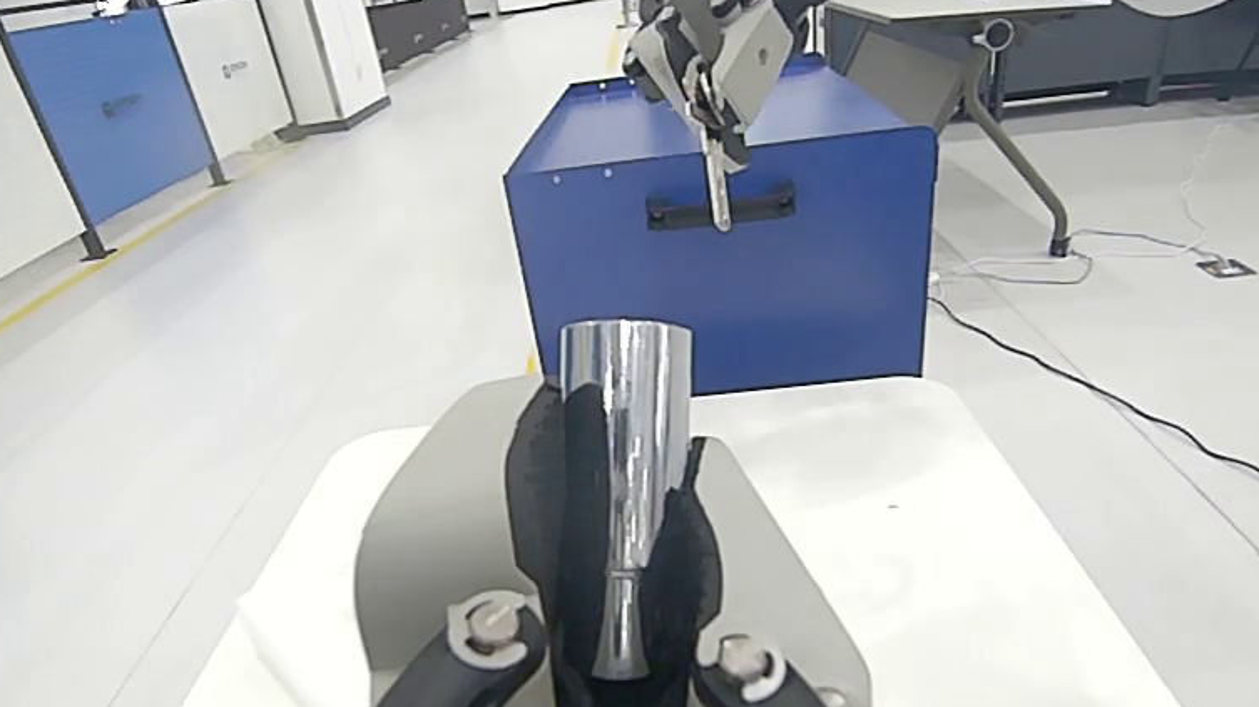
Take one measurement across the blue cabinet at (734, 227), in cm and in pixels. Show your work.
Physical span ≈ 40.3 cm
Opposite edges: (516, 248), (932, 209)
Span in the image = sqrt((932 - 516)^2 + (248 - 209)^2) = 418 px
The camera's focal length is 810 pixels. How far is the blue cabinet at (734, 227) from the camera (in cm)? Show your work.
Depth = focal length * physical span / span in the image = 810 * 40.3 / 418 = 78.1 cm
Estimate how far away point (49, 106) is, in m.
3.667
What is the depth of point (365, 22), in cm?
557.5
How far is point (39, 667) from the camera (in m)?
1.477
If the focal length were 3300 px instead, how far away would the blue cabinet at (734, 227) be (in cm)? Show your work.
Depth = focal length * physical span / span in the image = 3300 * 40.3 / 418 = 318.2 cm
